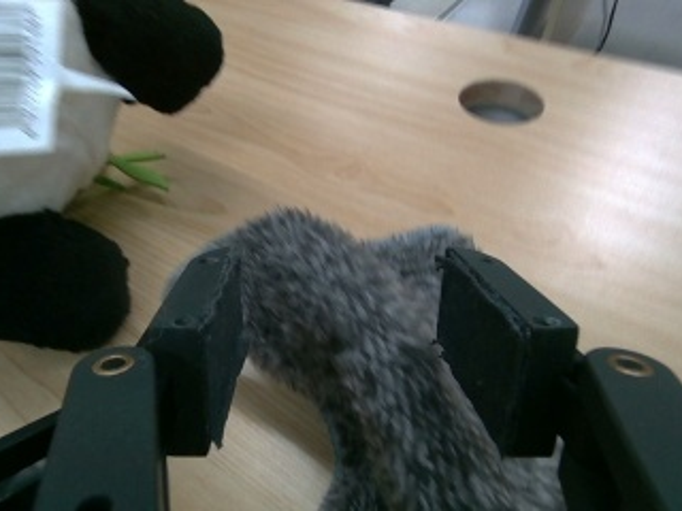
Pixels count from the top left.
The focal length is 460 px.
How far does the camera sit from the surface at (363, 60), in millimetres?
325 mm
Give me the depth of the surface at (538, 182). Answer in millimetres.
243 mm
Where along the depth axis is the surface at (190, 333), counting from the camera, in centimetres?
6.8 cm
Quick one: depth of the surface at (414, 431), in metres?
0.112 m
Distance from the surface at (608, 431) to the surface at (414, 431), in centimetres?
5.8 cm
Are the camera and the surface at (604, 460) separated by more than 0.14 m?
no
